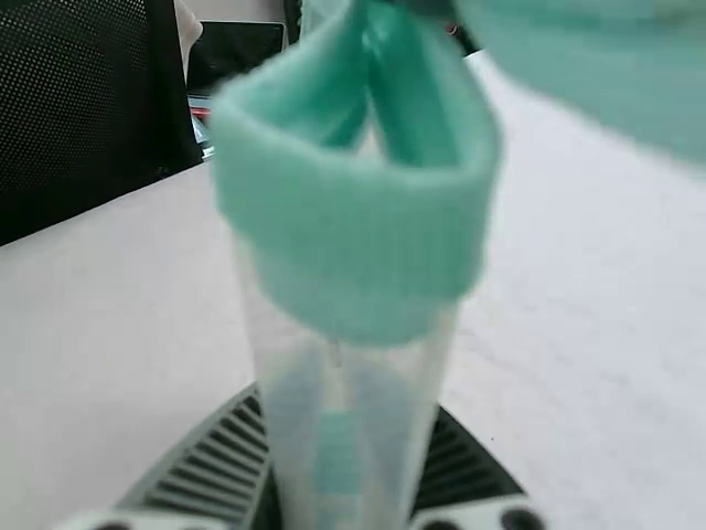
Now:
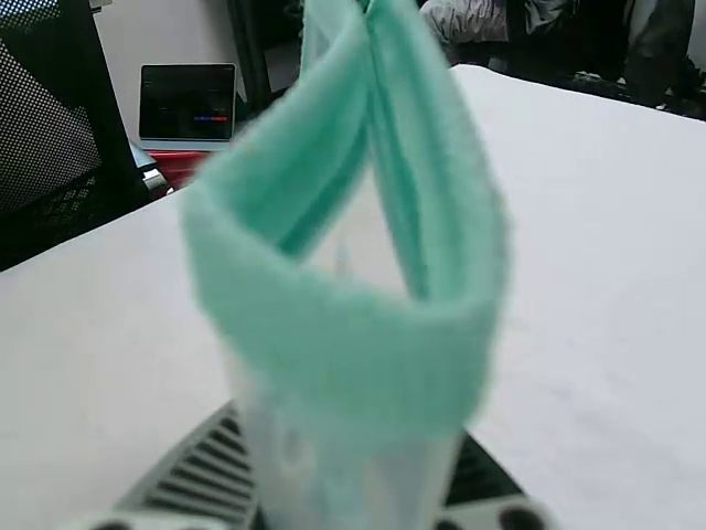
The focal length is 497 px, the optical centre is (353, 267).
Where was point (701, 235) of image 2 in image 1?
out of view
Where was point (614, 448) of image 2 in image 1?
[665, 431]
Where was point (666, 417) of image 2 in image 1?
out of view
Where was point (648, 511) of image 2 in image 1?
[694, 494]
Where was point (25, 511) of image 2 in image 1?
[87, 445]
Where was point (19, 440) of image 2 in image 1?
[80, 377]
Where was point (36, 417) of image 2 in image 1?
[97, 357]
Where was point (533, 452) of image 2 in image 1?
[582, 428]
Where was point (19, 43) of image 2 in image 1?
out of view
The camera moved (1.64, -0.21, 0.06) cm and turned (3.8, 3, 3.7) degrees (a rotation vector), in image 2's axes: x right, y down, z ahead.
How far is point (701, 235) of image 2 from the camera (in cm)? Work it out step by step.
Same point in image 1: out of view, so can't triangulate
Depth ≈ 36.5 cm
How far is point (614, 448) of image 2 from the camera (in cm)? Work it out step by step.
Same point in image 1: (665, 431)
Lens distortion: small
Without the rotation = (665, 431) rotated by (-3.8, -3, -3.7) degrees = (647, 443)
Disparity in x = 647 - 614 = 33 px
Pixels from centre = 647 - 353 = 294 px
Depth = (focal length * move right - pixels from centre * move ahead) / disparity = (497 * 1.64 - 294 * 0.06) / 33 = (815.08 - 17.64) / 33 = 797.44 / 33 = 24.2 cm
